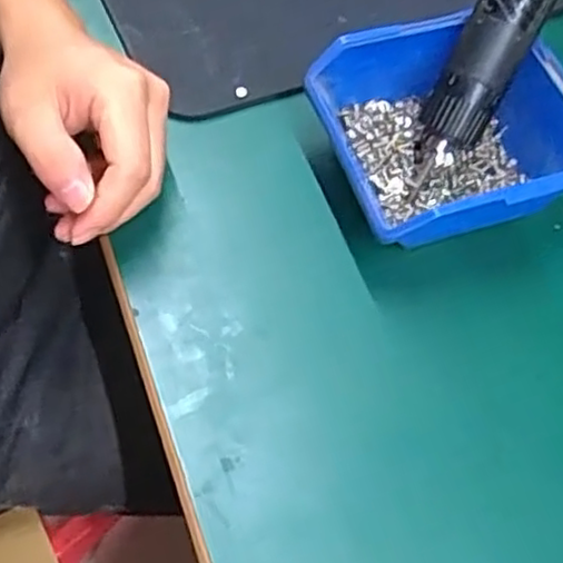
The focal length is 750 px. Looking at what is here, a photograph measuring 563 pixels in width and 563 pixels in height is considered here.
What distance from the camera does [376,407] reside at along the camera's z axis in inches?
14.57

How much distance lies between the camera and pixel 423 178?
16.10 inches

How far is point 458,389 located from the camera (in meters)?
0.385

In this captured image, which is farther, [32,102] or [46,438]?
[46,438]

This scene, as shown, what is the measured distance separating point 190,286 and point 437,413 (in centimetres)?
13.7

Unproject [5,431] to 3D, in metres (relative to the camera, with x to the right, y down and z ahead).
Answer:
(-0.172, 0.093, 0.467)

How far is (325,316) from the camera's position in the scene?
386mm

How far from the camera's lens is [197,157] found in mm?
409

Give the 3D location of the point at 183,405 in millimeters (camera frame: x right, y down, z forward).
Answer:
(-45, 57, 348)

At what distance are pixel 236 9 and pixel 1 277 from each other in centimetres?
22.5

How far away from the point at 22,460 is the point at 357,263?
0.249 meters

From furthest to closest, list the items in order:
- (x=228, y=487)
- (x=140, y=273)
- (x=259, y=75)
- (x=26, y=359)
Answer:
(x=26, y=359) > (x=259, y=75) > (x=140, y=273) > (x=228, y=487)

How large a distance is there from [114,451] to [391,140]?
26.0 centimetres

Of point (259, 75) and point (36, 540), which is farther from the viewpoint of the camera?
point (36, 540)

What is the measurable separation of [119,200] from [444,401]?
0.186 meters

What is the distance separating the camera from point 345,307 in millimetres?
388

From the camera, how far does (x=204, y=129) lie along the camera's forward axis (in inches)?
16.44

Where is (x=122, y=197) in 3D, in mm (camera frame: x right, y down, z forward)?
(-73, -38, 339)

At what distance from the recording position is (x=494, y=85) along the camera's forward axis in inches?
15.06

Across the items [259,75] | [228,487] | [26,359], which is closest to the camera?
[228,487]

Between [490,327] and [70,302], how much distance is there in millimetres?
270

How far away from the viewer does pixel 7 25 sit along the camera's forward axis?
0.367m
